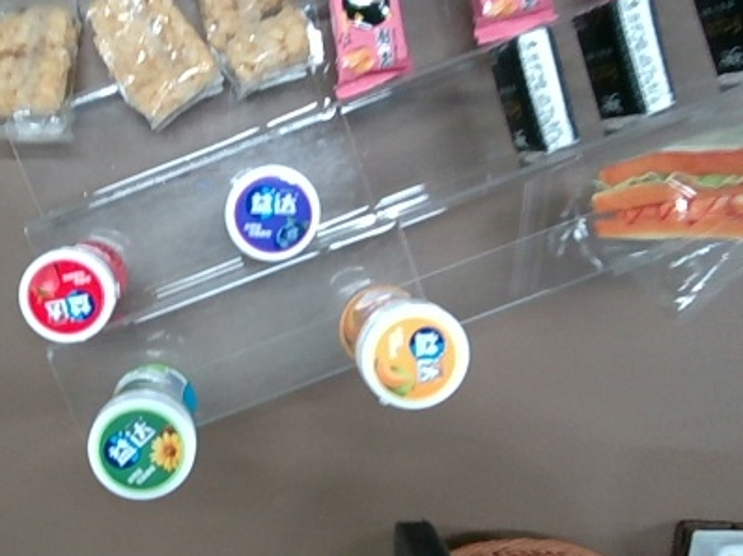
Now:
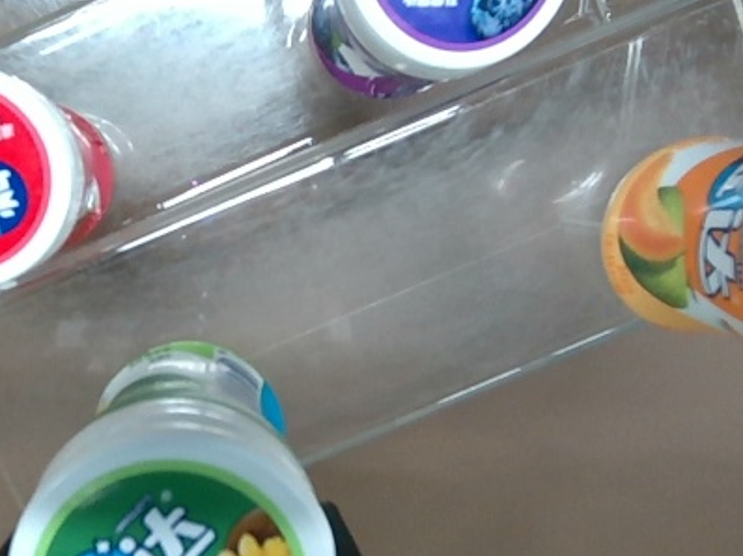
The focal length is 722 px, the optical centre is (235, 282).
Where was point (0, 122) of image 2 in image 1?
[85, 274]
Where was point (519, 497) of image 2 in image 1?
[355, 455]
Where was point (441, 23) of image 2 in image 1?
[264, 242]
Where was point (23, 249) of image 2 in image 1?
[91, 326]
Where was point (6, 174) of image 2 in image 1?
[87, 295]
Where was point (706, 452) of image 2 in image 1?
[465, 433]
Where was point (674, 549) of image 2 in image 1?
[447, 490]
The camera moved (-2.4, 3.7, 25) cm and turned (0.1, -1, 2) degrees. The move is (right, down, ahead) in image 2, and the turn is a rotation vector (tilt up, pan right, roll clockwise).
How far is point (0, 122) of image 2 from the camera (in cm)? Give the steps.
In image 1: (85, 274)
Lens distortion: small
Without the rotation = (85, 274) rotated by (-0.1, 1, -2) degrees = (98, 280)
Disparity in y = 280 - 122 = 158 px
Pixels from centre = 280 - 282 = -2 px
Depth = (focal length · move down - pixels from centre · move ahead) / disparity = (722 · 3.7 - (-2) · 25) / 158 = (2671.4 - (-50)) / 158 = 2721.4 / 158 = 17.2 cm
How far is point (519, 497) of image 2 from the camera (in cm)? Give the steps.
In image 1: (355, 455)
Lens distortion: small
Without the rotation = (355, 455) rotated by (-0.1, 1, -2) degrees = (374, 452)
Disparity in x = 374 - 519 = -145 px
Pixels from centre = 374 - 235 = 139 px
Depth = (focal length · move right - pixels from centre · move ahead) / disparity = (722 · (-2.4) - 139 · 25) / (-145) = (-1732.8 - 3475) / (-145) = -5207.8 / (-145) = 35.9 cm
